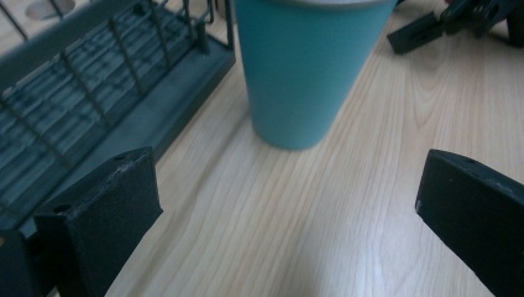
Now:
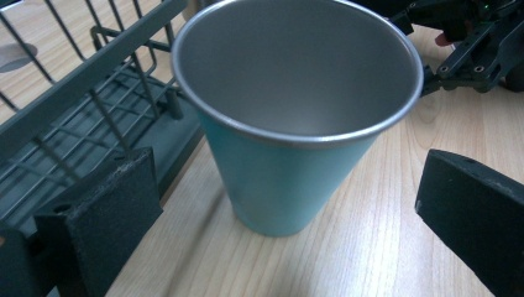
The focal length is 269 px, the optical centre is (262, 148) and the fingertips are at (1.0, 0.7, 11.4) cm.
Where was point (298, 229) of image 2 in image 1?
[311, 143]
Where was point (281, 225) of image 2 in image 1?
[296, 139]
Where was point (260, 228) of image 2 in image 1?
[277, 140]
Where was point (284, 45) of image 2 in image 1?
out of view
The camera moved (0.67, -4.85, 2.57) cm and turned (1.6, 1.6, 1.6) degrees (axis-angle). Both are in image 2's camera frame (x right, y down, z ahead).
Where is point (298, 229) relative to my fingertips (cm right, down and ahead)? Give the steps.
Same point in image 1: (311, 143)
Lens distortion: small
Without the rotation = (311, 143) rotated by (-1.6, -1.6, -1.6) degrees = (303, 149)
Disparity in y = 149 - 229 = -80 px
Pixels from centre = 149 - 148 = 1 px
Depth = (focal length × move down - pixels from centre × move ahead) / disparity = (269 × (-4.85) - 1 × 2.57) / (-80) = (-1304.65 - 2.57) / (-80) = -1307.22 / (-80) = 16.3 cm
Right of the camera = (x - centre x) × depth / focal length = (298 - 262) × 16.3 / 269 = 2.2 cm
Down from the camera = (y - centre y) × depth / focal length = (229 - 148) × 16.3 / 269 = 4.9 cm
Offset = (right, down, depth) - fingertips = (2.2, 4.9, 16.3) - (1.0, 0.7, 11.4) = (1.2, 4.2, 4.9) cm
Between the fingers? no
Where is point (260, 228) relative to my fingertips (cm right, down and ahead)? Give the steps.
Same point in image 1: (277, 140)
Lens distortion: small
Without the rotation = (277, 140) rotated by (-1.6, -1.6, -1.6) degrees = (269, 147)
Disparity in y = 147 - 228 = -81 px
Pixels from centre = 147 - 148 = -1 px
Depth = (focal length × move down - pixels from centre × move ahead) / disparity = (269 × (-4.85) - (-1) × 2.57) / (-81) = (-1304.65 - (-2.57)) / (-81) = -1302.08 / (-81) = 16.1 cm
Right of the camera = (x - centre x) × depth / focal length = (260 - 262) × 16.1 / 269 = -0.1 cm
Down from the camera = (y - centre y) × depth / focal length = (228 - 148) × 16.1 / 269 = 4.8 cm
Offset = (right, down, depth) - fingertips = (-0.1, 4.8, 16.1) - (1.0, 0.7, 11.4) = (-1.1, 4.1, 4.7) cm
Between the fingers? no
